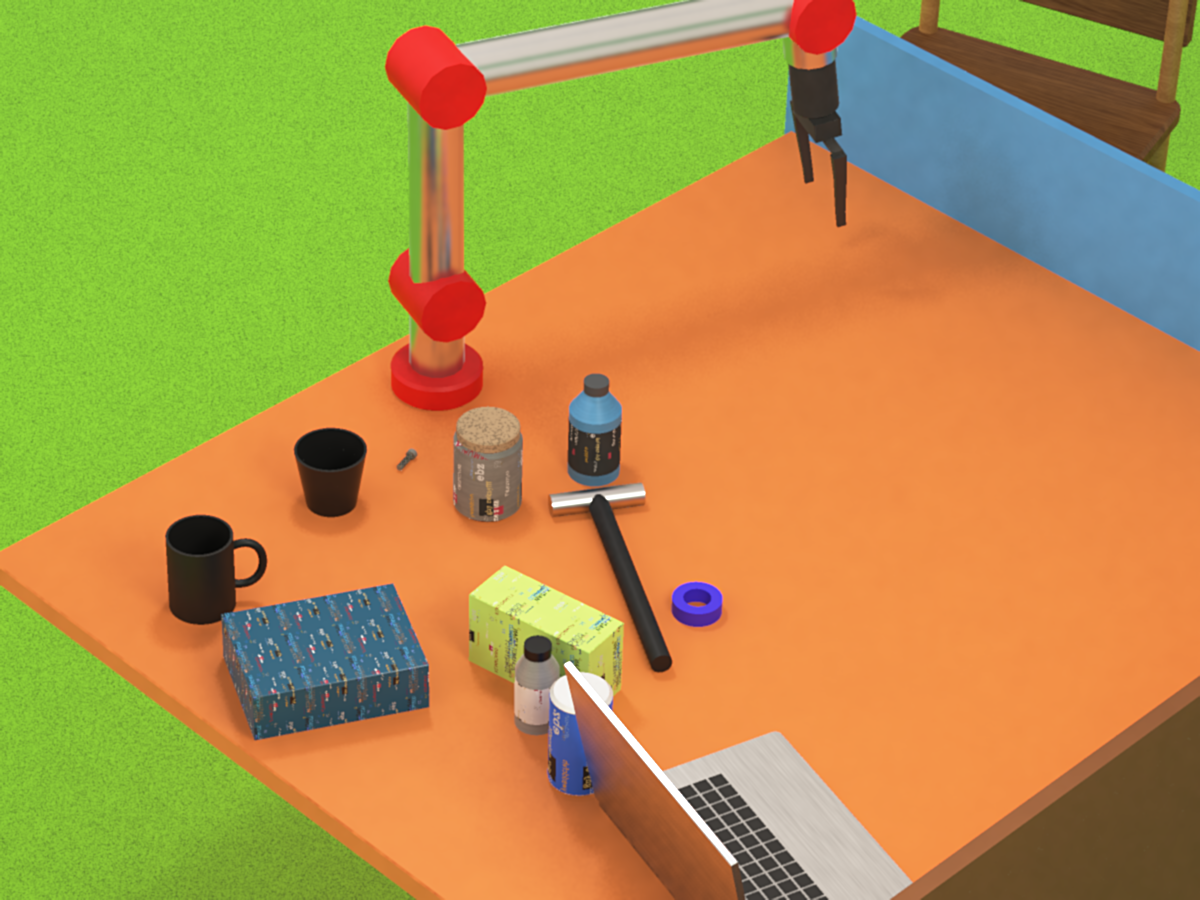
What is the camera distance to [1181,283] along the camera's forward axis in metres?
4.545

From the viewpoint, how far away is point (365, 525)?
13.945 feet

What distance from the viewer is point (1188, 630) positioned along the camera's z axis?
4.140 meters

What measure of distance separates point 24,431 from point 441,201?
1354 millimetres

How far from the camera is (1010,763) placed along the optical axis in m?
3.954

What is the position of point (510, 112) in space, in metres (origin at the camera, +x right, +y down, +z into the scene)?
(-0.149, -0.564, 6.164)

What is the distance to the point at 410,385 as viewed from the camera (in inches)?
173.83

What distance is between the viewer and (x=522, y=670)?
12.889 ft

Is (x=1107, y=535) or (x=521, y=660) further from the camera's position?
(x=1107, y=535)

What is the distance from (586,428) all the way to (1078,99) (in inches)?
54.94

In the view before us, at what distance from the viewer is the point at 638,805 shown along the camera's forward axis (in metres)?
3.732

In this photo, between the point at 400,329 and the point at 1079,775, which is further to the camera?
the point at 400,329

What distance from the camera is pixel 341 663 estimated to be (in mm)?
3961

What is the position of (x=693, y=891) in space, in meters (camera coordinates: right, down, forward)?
(0.094, 0.442, 3.690)

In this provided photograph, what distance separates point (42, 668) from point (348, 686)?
3.819 feet

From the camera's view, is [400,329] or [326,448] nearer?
[326,448]

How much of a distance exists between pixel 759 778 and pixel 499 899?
32.5 cm
